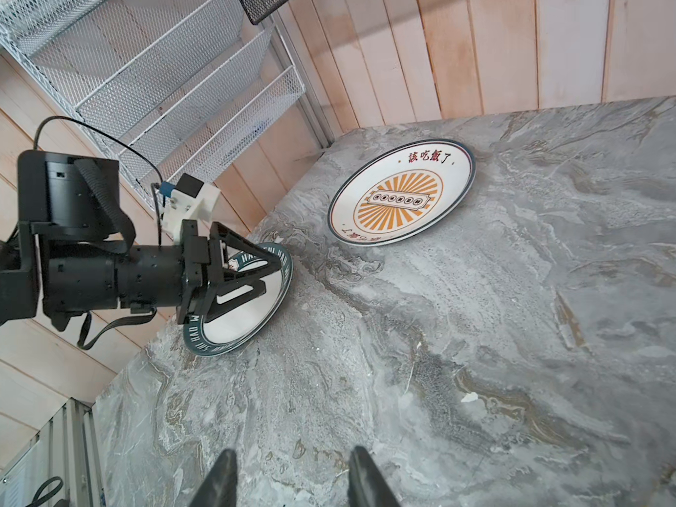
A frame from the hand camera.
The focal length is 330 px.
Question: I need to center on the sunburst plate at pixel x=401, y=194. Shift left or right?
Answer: right

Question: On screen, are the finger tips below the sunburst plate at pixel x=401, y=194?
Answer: yes

